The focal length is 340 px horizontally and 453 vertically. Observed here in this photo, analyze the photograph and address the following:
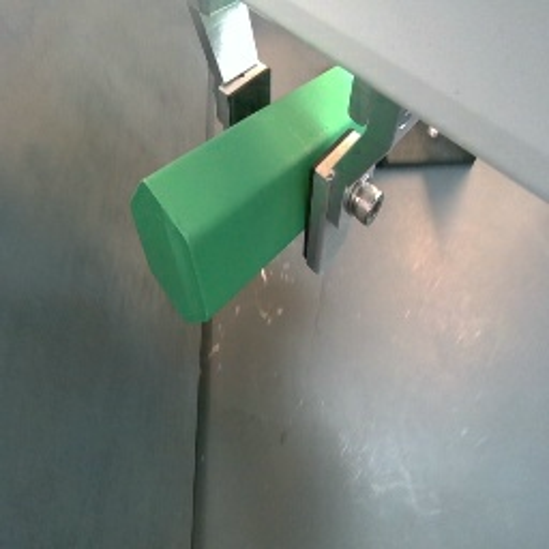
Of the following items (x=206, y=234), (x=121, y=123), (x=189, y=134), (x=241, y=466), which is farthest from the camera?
(x=189, y=134)

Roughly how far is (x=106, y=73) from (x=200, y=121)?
0.082m

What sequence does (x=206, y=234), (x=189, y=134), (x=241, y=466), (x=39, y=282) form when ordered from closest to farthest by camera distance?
(x=206, y=234) < (x=39, y=282) < (x=241, y=466) < (x=189, y=134)

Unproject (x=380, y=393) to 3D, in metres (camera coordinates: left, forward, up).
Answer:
(-0.064, 0.189, -0.051)

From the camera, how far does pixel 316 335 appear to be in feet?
0.674

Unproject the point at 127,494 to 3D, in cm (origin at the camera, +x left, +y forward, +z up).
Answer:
(5.7, 13.4, -6.7)

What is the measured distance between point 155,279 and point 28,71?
0.330 ft

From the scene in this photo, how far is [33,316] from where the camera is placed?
0.426ft

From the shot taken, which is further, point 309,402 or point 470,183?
point 470,183

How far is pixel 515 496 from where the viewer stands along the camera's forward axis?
16.7 cm

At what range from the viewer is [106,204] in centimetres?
17.5

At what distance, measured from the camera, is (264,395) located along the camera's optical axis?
187 mm

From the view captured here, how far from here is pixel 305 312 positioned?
0.213 m

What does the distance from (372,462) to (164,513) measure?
4.06 inches

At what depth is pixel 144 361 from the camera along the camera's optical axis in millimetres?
160

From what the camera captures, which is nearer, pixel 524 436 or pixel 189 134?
pixel 524 436

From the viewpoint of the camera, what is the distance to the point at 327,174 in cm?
11.7

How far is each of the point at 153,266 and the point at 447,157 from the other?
25.2 cm

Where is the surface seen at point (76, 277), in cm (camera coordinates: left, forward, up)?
(8.6, 14.8, -0.1)

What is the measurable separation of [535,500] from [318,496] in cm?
10.8

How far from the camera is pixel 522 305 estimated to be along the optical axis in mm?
219

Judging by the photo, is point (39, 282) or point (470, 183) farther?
point (470, 183)

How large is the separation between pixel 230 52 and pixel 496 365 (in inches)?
7.80
